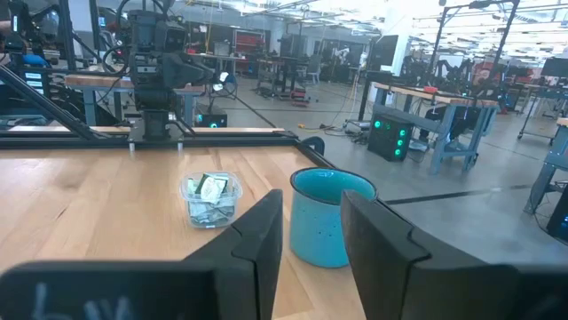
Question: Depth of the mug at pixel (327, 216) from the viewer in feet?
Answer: 1.1 feet.

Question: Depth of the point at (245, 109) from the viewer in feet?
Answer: 14.4 feet.

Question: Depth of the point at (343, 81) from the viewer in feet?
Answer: 17.2 feet.

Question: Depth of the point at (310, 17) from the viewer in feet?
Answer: 16.5 feet.

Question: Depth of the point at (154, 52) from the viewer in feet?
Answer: 1.8 feet.

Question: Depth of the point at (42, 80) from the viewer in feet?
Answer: 5.5 feet.

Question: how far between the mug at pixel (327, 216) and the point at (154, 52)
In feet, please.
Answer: 1.5 feet.

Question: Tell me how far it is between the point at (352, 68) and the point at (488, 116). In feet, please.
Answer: 7.7 feet.

